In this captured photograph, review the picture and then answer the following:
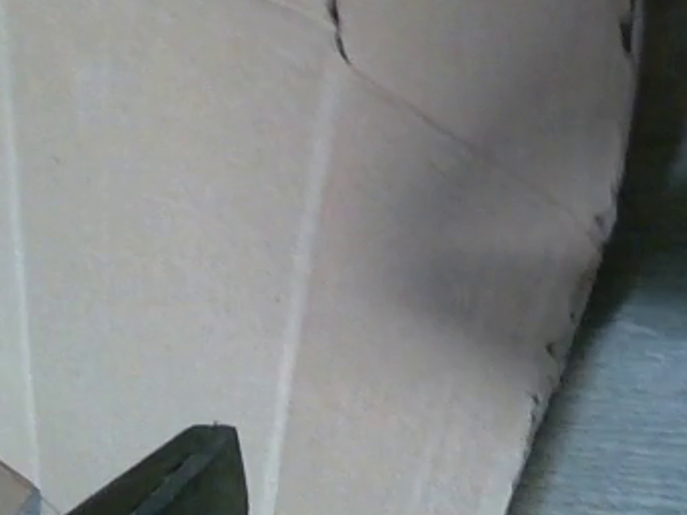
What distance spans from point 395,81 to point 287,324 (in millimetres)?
55

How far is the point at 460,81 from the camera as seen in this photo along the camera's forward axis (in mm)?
101

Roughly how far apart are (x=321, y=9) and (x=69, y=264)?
0.11 metres

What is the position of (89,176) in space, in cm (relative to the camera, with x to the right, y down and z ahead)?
(-5.3, -1.8, 17.5)

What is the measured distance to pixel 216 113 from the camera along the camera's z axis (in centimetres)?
13.8

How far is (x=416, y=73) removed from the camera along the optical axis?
0.11m

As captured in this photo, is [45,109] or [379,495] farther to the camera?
[45,109]

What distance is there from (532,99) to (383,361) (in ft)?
0.18

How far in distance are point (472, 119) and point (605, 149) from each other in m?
0.02

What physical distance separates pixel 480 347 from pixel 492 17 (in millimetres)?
48

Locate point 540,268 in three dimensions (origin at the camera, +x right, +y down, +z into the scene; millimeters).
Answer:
(26, 1, 103)

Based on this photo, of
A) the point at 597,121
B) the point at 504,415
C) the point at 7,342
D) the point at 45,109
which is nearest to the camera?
the point at 597,121

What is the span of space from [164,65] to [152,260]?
44 millimetres

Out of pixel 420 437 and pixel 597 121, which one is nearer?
pixel 597 121

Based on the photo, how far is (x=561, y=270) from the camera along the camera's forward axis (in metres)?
0.10

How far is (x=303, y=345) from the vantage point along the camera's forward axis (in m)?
0.14

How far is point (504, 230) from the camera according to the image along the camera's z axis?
105 millimetres

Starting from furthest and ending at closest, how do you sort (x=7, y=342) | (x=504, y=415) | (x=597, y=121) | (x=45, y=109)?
1. (x=7, y=342)
2. (x=45, y=109)
3. (x=504, y=415)
4. (x=597, y=121)

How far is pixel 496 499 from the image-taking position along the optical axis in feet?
0.41

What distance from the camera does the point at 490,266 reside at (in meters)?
0.11

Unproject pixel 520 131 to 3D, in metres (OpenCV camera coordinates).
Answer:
(0.023, -0.016, 0.098)

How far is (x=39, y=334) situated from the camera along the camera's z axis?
223mm
